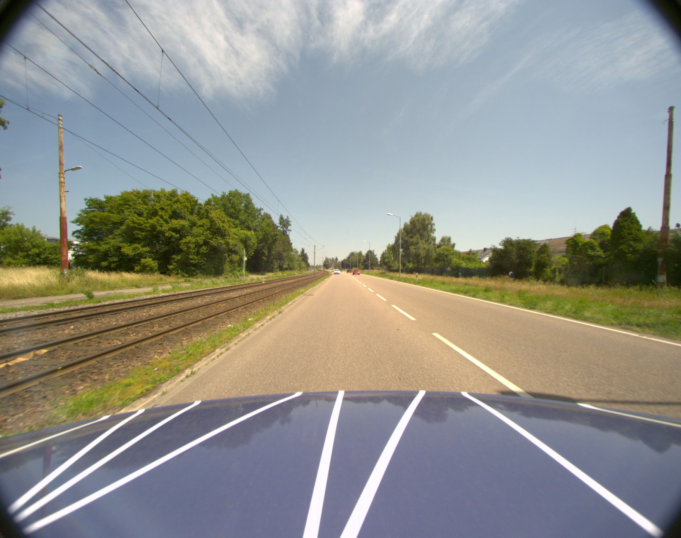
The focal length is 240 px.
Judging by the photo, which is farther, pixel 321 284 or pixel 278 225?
pixel 278 225

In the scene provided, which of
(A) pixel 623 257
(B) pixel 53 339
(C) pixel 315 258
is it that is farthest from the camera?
(C) pixel 315 258

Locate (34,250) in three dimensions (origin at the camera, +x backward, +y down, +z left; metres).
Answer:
(-42.06, -3.69, 54.06)

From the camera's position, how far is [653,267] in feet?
44.8

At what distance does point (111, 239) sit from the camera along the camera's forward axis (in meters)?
27.2

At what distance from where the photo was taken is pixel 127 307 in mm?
9944

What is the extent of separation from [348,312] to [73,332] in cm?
786

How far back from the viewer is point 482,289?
56.2ft

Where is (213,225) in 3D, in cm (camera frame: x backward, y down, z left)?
(-3074, -594, 1650)

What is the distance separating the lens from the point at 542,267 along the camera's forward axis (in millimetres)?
21417

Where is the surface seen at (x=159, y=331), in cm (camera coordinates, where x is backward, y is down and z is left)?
(-667, 166, 509)

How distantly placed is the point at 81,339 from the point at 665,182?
26.1 metres

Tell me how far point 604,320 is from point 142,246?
36.3 meters

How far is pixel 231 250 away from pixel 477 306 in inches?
1483

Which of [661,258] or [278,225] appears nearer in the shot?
[661,258]

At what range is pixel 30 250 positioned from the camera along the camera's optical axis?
41966 mm

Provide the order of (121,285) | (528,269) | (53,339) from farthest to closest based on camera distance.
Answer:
(528,269), (121,285), (53,339)

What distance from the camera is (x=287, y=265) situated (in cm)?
7118

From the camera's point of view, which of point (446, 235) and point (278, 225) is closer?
point (446, 235)

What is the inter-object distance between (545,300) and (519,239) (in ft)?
57.4

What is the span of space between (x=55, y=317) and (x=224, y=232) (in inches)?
1021

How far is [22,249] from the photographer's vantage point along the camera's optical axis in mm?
41598

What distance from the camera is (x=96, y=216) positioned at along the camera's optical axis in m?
27.9
